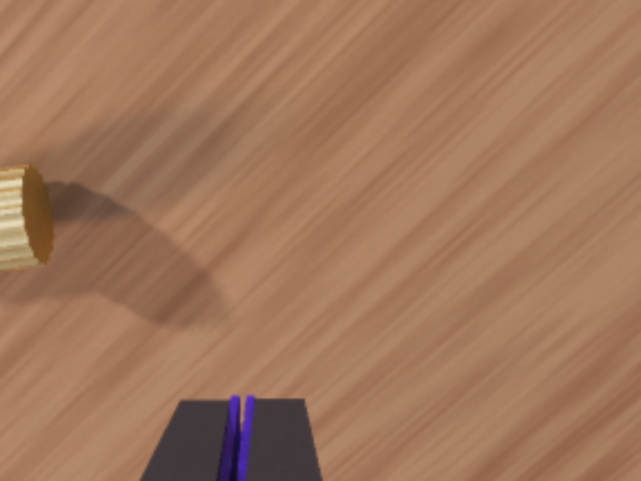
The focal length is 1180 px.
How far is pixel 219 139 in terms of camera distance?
6.67 inches

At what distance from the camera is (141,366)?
0.184m

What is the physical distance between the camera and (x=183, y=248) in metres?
0.176

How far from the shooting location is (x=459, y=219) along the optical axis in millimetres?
174

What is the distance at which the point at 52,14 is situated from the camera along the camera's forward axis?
0.162 meters

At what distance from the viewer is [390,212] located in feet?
0.569

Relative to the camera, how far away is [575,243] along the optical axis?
0.175m

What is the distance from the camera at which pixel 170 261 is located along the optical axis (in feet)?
0.580
